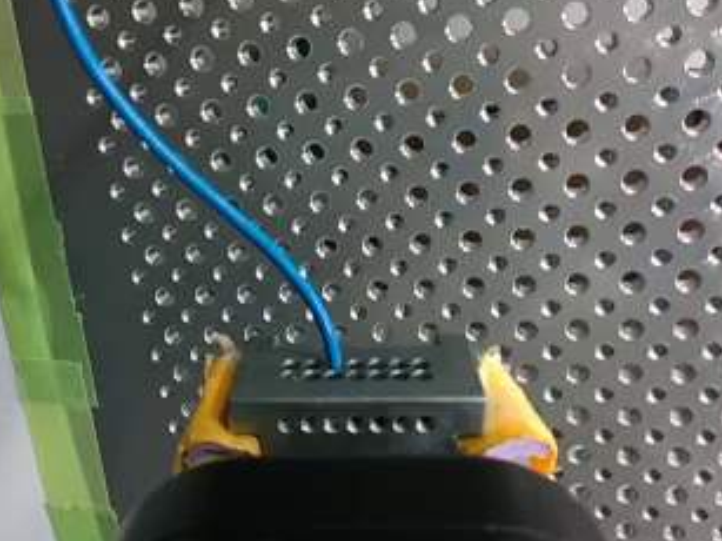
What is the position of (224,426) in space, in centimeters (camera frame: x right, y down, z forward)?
(-2.2, 2.5, 11.3)

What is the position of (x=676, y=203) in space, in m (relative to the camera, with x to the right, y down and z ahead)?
(0.116, -0.025, 0.266)

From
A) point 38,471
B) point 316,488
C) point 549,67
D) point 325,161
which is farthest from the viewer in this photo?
point 38,471

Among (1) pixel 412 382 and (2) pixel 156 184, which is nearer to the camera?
(1) pixel 412 382

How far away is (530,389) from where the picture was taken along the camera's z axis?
0.304 meters

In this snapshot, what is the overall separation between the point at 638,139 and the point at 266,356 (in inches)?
7.48

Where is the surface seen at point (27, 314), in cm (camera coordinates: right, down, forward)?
(-16.2, 2.1, 34.1)

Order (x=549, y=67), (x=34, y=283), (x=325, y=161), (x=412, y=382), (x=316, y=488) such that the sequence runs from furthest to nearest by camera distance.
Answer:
(x=34, y=283), (x=325, y=161), (x=549, y=67), (x=412, y=382), (x=316, y=488)

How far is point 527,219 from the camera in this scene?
0.913ft

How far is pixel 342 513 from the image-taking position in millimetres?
76

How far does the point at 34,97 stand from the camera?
0.299 m

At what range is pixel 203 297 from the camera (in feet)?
1.052

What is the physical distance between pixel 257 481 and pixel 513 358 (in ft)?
0.764

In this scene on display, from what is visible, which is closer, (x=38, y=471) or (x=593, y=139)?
(x=593, y=139)

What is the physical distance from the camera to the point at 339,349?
0.123m

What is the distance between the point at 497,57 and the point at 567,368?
129 mm

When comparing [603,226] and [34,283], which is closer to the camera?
[603,226]

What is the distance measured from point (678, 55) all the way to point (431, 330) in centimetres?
13.9

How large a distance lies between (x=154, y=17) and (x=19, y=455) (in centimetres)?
24.6

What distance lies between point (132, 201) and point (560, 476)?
225mm

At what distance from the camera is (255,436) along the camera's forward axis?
11.3cm

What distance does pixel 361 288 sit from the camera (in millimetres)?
302

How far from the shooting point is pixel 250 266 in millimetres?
308
